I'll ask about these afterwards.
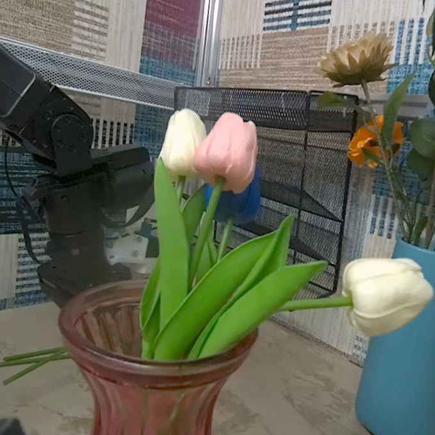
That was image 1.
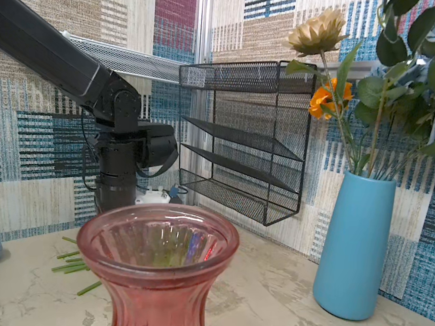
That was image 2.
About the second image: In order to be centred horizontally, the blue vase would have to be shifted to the left.
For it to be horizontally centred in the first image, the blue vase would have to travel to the left.
